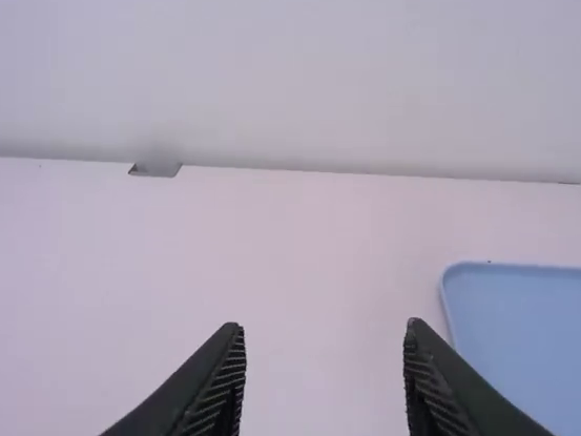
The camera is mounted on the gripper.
For the next grasp on the blue tray near (x=561, y=338), shift left or shift right? Answer: right
By how much should the gripper move forward to bring its tips level with the blue tray near (x=561, y=338) in m? Answer: 0.193 m
